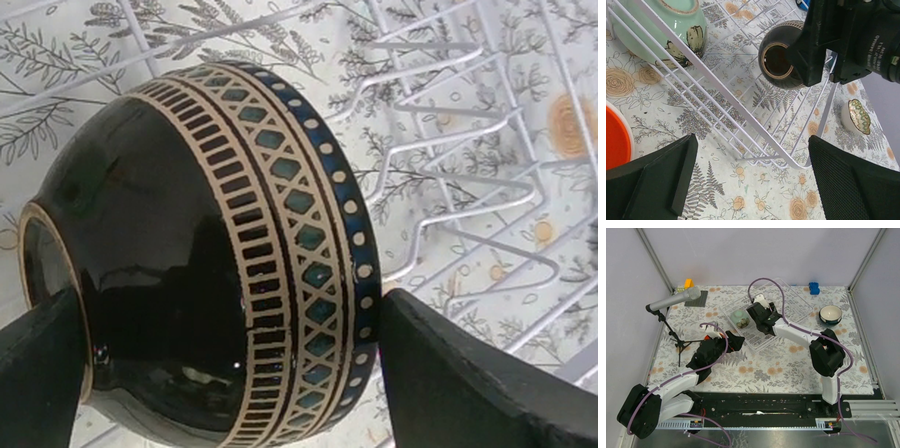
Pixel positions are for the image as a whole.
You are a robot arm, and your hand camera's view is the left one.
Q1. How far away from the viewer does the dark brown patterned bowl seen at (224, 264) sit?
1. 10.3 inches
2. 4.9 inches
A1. 2

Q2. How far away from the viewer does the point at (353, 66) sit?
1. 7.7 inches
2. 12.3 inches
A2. 2

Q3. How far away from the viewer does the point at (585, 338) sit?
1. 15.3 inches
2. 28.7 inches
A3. 1

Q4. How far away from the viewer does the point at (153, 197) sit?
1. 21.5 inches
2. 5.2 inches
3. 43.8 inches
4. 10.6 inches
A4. 2

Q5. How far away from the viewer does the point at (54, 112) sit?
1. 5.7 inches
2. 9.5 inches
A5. 2

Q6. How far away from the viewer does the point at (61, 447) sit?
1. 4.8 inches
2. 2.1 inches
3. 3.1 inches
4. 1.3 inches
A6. 1

